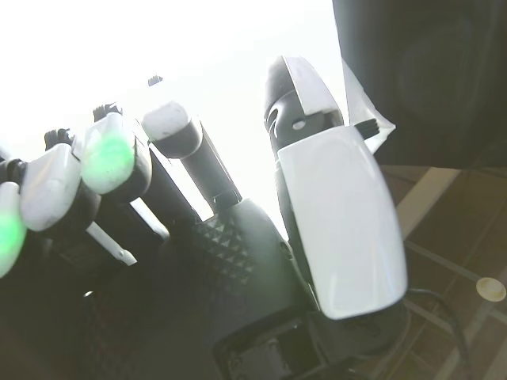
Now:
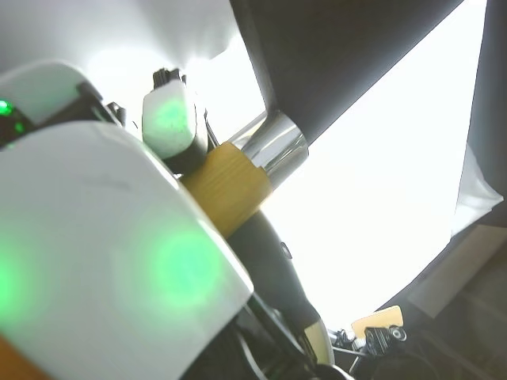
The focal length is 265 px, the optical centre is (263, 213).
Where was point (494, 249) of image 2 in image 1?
[432, 201]
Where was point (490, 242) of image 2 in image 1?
[429, 195]
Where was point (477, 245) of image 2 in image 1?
[418, 199]
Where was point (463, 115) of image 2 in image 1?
[327, 31]
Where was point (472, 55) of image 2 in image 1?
out of view
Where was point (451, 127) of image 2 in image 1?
[318, 43]
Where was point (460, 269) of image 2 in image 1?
[404, 222]
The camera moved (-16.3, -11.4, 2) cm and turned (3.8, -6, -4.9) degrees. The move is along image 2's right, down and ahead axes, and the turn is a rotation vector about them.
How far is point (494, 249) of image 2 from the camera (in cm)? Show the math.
Same point in image 1: (432, 201)
Lens distortion: too large to triangulate
Estimated depth ≈ 192.3 cm
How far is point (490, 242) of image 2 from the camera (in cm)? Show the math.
Same point in image 1: (429, 195)
Lens distortion: too large to triangulate
Estimated depth ≈ 194.8 cm
